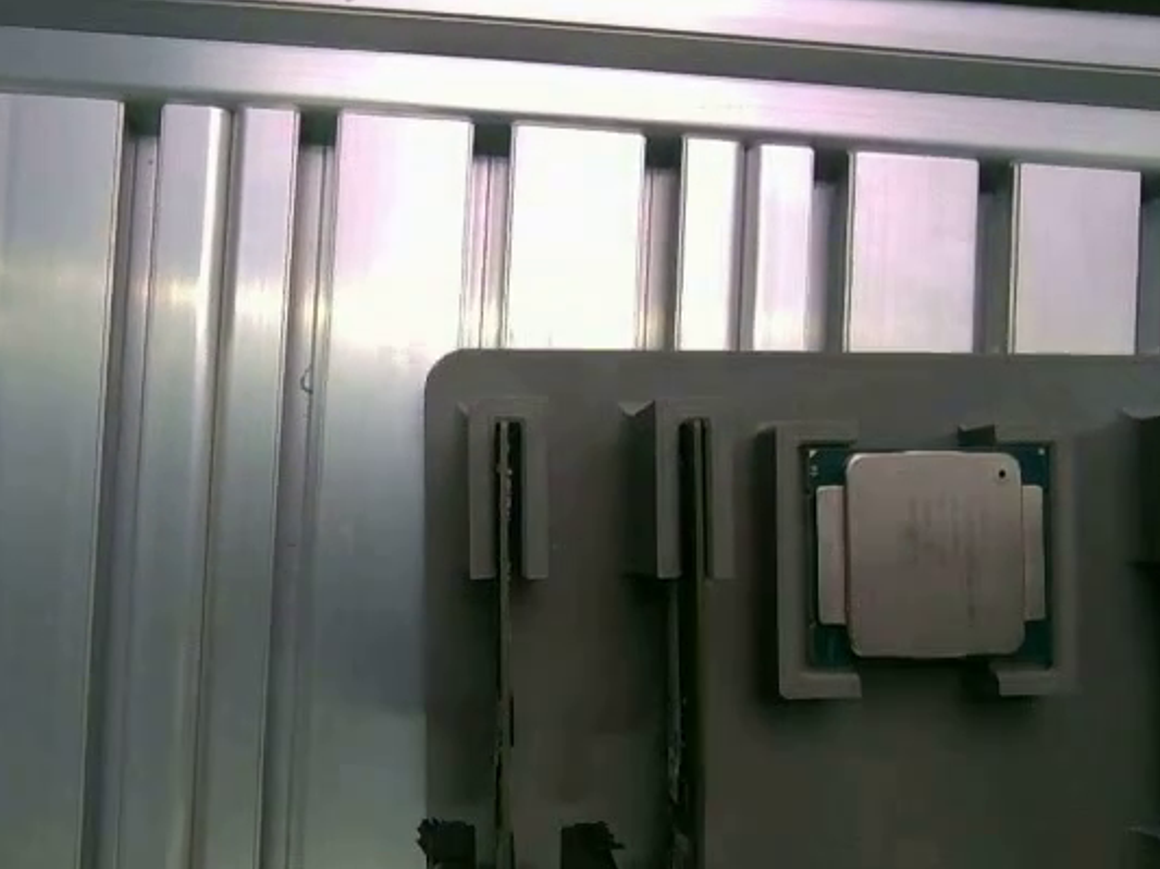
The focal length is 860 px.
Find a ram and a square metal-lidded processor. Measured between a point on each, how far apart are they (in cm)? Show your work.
Ram: at (503, 652), depth ≈ 16.4 cm
Square metal-lidded processor: at (930, 554), depth ≈ 17.6 cm
Offset in the image plane ≈ 9.1 cm
Depth offset = 17.6 - 16.4 = 1.2 cm
Straight-line distance = √(offset in the image plane² + depth offset²) = √(9.1² + 1.2²) = 9.2 cm
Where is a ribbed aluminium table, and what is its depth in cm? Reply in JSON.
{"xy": [44, 541], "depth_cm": 19.1}
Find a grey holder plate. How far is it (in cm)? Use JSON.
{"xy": [597, 695], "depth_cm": 18.6}
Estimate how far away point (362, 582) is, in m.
0.191
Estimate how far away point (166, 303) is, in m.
0.193
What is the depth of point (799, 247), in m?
0.199
